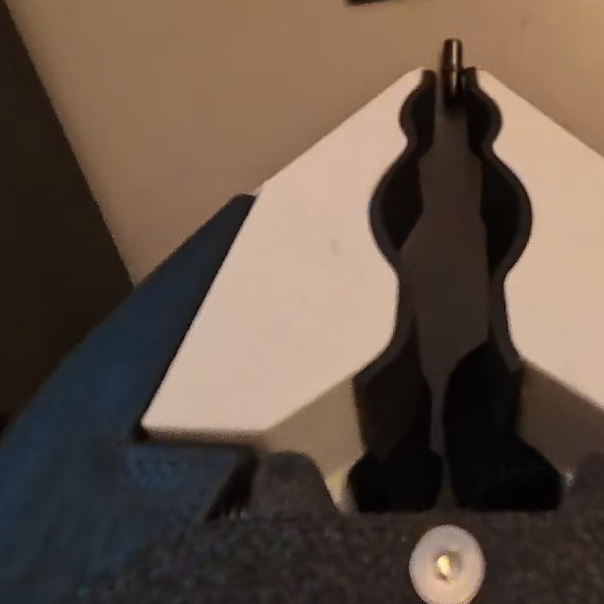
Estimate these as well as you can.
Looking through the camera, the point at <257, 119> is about 15.4 cm away.
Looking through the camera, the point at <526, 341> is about 7.2 cm away.
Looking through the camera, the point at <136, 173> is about 16.1 cm away.
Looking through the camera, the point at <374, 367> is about 7.4 cm away.
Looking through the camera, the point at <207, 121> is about 15.7 cm away.
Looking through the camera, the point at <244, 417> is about 7.3 cm away.
